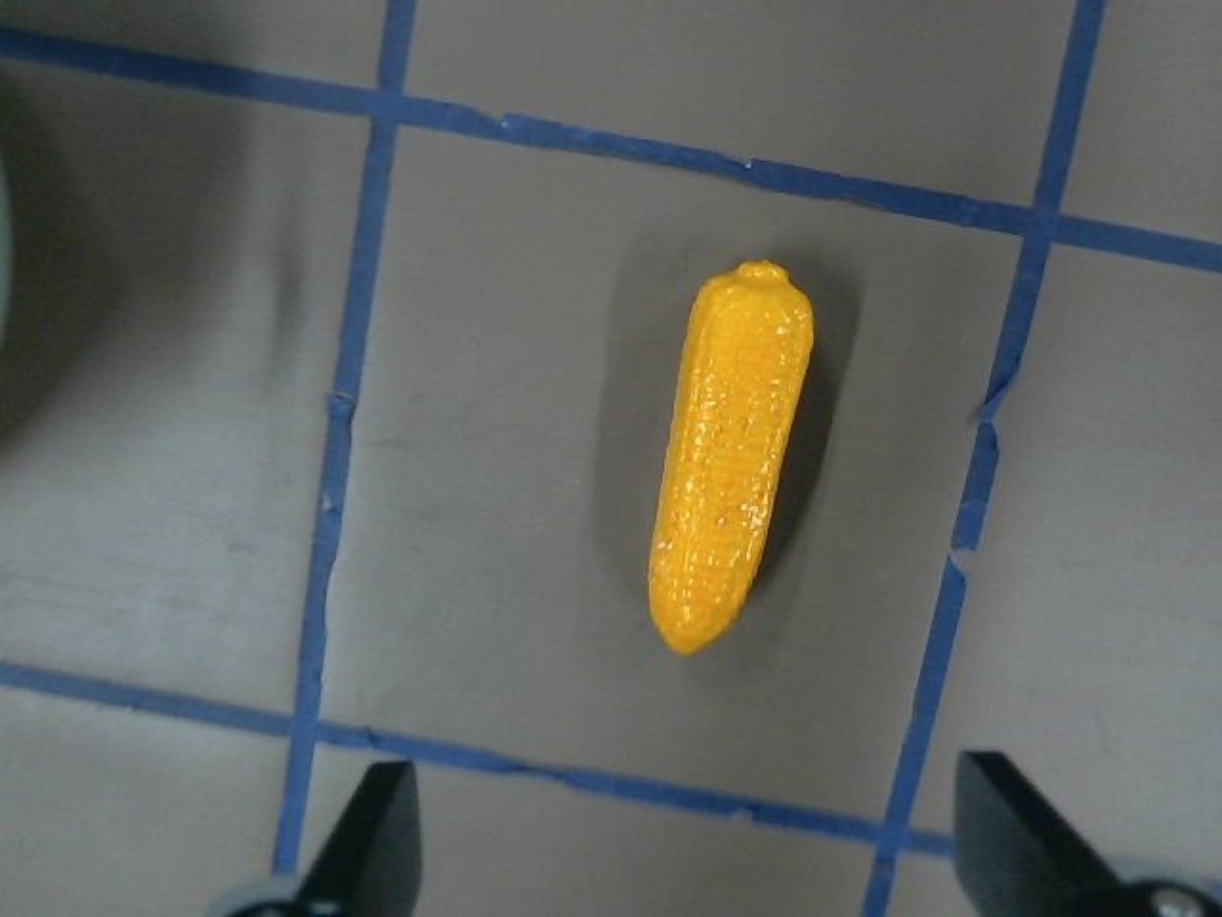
Input: To pick up the corn near <749, 344>, how wide is it across? No need to be exact.
Output: About 4 centimetres
Input: What length does the corn near <749, 344> have? No need to be exact.
Output: About 14 centimetres
